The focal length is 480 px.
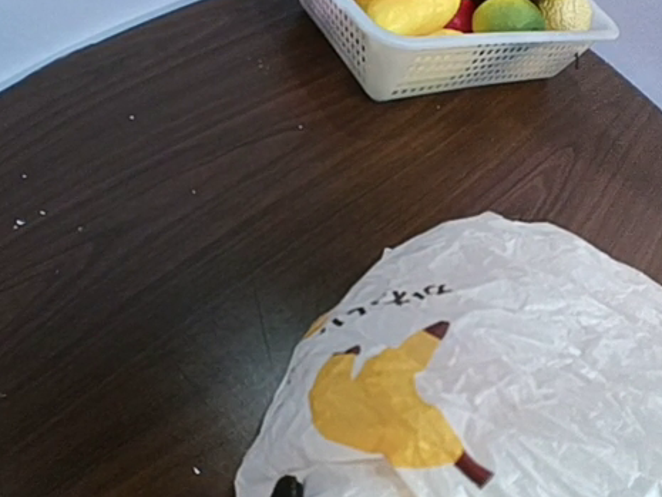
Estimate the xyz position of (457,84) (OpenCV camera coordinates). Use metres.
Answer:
(0.132, -0.167, 0.463)

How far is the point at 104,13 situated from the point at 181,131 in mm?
212

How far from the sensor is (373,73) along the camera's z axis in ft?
1.346

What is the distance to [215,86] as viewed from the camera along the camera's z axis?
430 mm

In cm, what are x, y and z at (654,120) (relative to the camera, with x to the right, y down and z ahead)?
(45.6, -17.7, 55.4)

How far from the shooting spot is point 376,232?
0.376 meters

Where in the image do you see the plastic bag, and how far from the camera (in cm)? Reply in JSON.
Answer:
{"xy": [541, 379], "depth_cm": 10.1}

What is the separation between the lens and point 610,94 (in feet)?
1.828

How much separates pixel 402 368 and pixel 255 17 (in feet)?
1.640

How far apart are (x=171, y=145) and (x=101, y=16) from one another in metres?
0.222

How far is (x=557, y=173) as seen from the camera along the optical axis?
0.453 meters

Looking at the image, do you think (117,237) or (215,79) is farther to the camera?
(215,79)

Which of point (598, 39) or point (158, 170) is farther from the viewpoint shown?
point (598, 39)

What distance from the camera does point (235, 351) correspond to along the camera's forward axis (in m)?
0.309

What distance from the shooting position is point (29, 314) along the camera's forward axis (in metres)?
0.291

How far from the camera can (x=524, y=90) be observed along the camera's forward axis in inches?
20.27

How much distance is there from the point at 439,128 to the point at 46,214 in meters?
0.362

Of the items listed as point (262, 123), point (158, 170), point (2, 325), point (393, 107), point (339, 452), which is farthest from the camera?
point (393, 107)
